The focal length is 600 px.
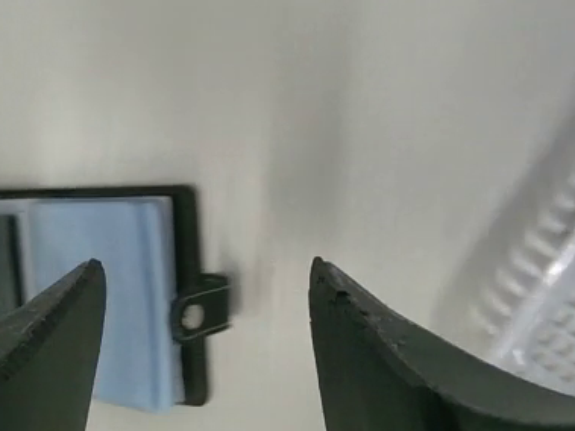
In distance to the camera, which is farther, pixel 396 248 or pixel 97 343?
pixel 396 248

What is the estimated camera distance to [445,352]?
3.69 inches

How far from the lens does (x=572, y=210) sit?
23.7 centimetres

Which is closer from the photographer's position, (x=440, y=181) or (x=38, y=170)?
(x=440, y=181)

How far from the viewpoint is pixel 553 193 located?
0.780 ft

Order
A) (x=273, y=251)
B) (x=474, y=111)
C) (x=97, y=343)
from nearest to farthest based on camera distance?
(x=97, y=343) < (x=474, y=111) < (x=273, y=251)

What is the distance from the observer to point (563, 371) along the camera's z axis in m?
0.248

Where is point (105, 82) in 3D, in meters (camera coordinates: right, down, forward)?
(-0.083, -0.061, 0.264)

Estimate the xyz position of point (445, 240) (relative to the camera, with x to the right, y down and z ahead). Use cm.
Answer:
(6.3, 1.0, 24.7)

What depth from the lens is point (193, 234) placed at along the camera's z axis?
26.5 centimetres

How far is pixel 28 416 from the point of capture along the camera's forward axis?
84mm

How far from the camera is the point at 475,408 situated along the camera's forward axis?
0.220ft

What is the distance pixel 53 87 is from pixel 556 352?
24.5cm

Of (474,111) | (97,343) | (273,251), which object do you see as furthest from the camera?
(273,251)

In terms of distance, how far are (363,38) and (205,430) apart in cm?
19.1

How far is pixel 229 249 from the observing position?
0.871 feet

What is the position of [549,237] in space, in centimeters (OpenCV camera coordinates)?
(10.0, 0.8, 24.1)

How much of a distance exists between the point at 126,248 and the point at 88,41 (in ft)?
0.316

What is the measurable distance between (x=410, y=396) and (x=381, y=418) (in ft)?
0.048

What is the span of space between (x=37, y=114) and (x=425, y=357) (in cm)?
24.0

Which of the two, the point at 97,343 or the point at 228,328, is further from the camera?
the point at 228,328

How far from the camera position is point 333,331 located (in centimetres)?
12.3

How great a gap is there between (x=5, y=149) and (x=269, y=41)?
0.141 m
